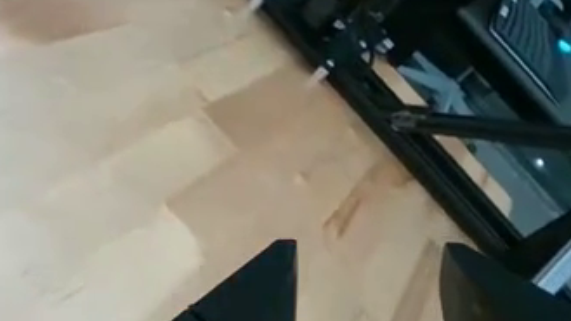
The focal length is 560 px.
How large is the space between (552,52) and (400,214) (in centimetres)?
77.6

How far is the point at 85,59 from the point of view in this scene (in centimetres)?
41.9

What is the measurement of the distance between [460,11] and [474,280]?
0.964 meters

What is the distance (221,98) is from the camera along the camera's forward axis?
1.623ft

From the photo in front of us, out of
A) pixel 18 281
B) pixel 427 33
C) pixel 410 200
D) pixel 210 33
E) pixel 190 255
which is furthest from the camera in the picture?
pixel 427 33

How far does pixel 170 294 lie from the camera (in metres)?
0.345

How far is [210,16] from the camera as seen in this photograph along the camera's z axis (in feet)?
1.834

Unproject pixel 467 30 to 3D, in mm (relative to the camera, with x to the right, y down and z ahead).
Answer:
(318, -226, 962)

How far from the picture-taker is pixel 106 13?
18.25 inches

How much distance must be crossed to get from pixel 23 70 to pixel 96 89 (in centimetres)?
4.9

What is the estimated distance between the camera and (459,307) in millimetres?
92

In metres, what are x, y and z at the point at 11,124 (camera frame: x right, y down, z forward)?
(-0.165, -0.022, 0.347)

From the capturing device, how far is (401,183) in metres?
0.607

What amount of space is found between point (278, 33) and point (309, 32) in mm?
35

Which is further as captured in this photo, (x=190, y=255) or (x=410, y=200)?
(x=410, y=200)

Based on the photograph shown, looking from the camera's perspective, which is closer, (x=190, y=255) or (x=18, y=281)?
(x=18, y=281)

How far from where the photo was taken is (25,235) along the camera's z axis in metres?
0.311

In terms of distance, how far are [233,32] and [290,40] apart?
86 millimetres

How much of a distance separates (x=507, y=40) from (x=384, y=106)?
45.3 centimetres

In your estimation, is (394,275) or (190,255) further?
(394,275)

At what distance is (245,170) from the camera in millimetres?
458

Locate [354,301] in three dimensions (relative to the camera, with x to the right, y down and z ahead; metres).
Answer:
(0.056, 0.113, 0.447)

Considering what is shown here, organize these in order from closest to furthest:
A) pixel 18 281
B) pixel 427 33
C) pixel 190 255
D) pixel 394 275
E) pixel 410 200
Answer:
1. pixel 18 281
2. pixel 190 255
3. pixel 394 275
4. pixel 410 200
5. pixel 427 33
